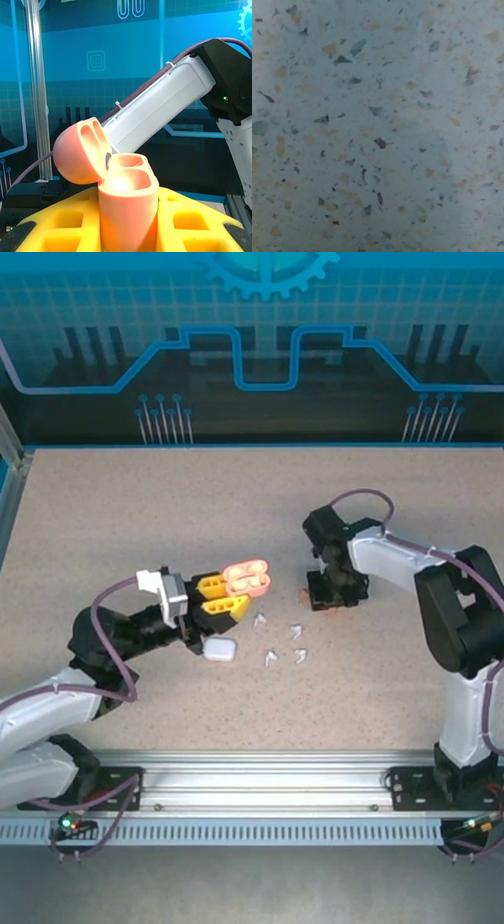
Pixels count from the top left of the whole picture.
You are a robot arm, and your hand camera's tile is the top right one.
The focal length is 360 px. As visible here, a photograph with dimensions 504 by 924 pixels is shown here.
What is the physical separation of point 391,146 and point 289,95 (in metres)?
0.03

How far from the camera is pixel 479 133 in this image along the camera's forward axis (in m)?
0.08

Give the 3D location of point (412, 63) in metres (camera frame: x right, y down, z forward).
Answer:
(0.007, -0.013, 0.077)

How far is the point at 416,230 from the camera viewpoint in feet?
0.28

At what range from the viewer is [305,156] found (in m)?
0.08

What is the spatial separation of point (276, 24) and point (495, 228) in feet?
0.22

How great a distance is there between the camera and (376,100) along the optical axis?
0.255 feet

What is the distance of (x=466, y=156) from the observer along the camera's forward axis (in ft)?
0.27

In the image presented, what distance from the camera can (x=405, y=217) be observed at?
0.279 feet

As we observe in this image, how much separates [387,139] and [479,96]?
0.070 ft

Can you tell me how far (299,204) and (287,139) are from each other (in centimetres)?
1.6

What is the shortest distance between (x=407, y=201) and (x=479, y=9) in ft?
0.14

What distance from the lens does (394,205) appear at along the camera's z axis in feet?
0.28

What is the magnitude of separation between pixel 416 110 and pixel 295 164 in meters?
0.03

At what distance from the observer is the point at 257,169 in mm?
79

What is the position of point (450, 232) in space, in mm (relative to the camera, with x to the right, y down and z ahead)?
(17, 26, 87)

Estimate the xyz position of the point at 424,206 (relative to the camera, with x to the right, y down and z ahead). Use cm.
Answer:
(1.1, 1.9, 8.5)

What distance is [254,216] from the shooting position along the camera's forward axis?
81 millimetres
